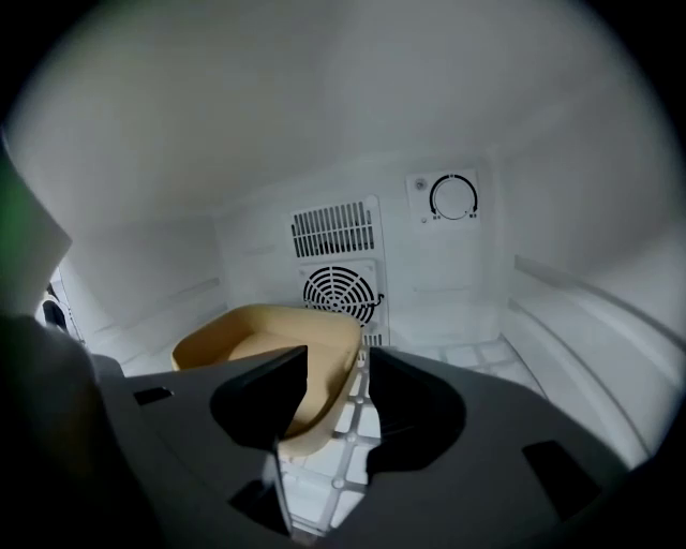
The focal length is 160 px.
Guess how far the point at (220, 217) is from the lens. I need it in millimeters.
195
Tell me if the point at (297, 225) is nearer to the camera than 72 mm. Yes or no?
No
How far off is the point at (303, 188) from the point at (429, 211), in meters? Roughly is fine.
0.13
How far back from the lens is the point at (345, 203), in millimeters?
154
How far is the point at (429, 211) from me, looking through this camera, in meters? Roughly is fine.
0.13
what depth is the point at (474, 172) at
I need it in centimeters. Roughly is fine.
11
